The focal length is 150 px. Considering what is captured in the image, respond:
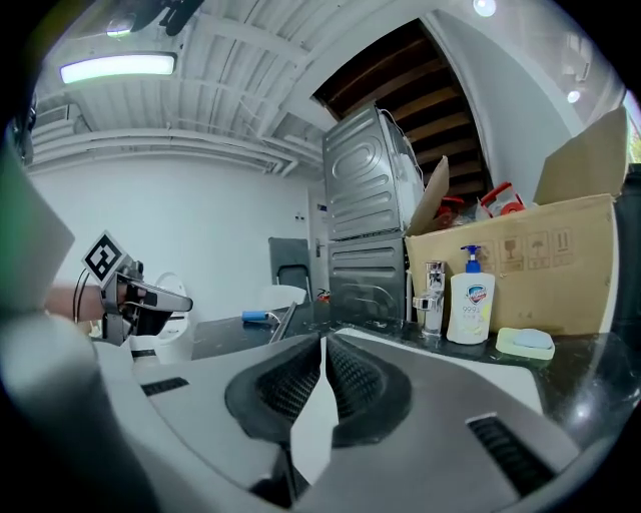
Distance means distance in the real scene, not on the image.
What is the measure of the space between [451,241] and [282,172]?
265.1 centimetres

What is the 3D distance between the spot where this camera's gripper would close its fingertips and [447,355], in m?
0.313

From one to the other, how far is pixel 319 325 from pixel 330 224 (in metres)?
0.706

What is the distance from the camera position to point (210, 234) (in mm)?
1711

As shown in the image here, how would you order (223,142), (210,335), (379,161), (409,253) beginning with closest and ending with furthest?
(210,335), (409,253), (379,161), (223,142)

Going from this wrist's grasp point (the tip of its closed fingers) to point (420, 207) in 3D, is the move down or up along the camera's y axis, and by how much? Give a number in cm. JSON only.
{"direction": "up", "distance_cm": 18.4}

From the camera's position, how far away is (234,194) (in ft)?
6.329

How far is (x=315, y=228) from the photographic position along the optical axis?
2865 mm

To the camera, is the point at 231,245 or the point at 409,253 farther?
the point at 231,245

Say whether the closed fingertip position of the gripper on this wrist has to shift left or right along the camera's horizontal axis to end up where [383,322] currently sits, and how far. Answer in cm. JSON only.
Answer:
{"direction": "right", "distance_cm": 18.5}

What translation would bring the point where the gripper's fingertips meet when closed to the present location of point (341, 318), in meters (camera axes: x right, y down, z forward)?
(0.066, 0.148, 0.370)

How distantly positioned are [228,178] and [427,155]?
2658 millimetres

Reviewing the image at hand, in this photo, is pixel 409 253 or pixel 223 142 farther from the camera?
pixel 223 142

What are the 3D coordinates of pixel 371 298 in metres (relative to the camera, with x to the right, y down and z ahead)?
(0.261, 0.222, 0.787)

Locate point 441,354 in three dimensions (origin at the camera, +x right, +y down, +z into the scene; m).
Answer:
(0.239, 0.196, 0.228)

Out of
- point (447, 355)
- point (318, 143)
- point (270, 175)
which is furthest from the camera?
point (270, 175)

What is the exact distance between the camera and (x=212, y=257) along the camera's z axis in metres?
1.716

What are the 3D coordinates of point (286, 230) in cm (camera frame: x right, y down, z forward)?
(-59.8, -43.5, 245.2)

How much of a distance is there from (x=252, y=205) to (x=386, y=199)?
2.016 meters

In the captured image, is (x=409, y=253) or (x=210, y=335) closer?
(x=210, y=335)

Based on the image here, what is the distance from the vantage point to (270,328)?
408 mm

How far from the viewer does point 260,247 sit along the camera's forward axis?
7.057 ft

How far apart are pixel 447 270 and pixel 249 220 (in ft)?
7.554

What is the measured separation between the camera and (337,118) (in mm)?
1385

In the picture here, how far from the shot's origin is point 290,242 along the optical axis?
2289 millimetres

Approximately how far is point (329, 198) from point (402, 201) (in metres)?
0.491

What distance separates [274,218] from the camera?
2.326 metres
